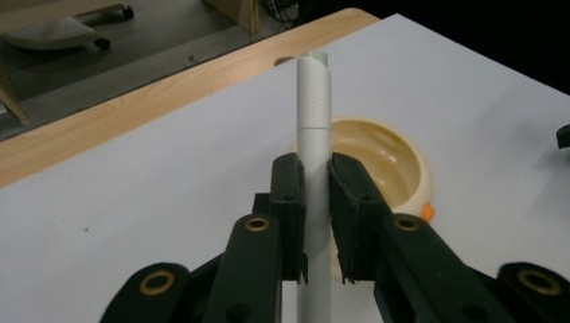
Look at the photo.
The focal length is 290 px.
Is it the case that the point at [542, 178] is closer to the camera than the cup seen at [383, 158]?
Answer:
no
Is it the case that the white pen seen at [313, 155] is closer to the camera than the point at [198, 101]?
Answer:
yes
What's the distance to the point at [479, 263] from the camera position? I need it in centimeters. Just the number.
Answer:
25.6
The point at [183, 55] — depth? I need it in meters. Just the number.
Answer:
1.540
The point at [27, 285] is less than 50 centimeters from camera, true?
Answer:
yes
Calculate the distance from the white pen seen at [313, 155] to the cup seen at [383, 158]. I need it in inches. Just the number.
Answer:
5.9
